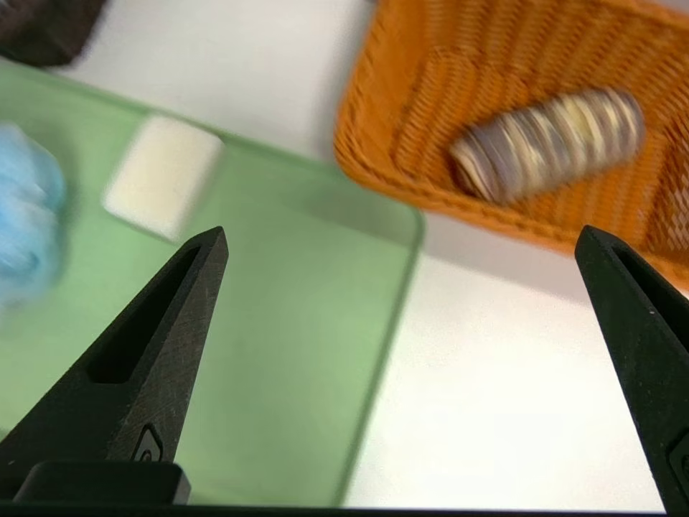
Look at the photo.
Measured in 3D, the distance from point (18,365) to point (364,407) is 0.256 m.
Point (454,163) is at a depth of 0.376 m.
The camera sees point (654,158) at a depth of 0.386 m.
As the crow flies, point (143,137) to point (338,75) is 0.171 m.
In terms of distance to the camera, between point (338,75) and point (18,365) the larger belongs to point (338,75).
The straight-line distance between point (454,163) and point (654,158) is 0.175 m.
